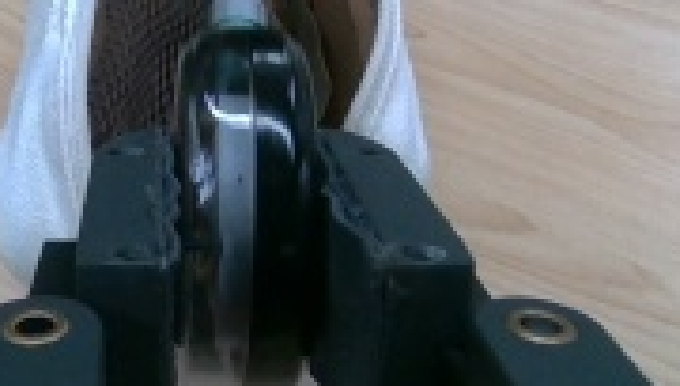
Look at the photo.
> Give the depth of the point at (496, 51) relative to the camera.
Roughly 31.4 cm.
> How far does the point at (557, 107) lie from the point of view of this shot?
Roughly 29.6 cm.
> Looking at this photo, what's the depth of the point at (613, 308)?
Roughly 24.8 cm.
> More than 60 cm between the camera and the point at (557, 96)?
No.
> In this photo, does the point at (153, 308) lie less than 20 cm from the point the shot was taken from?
Yes.
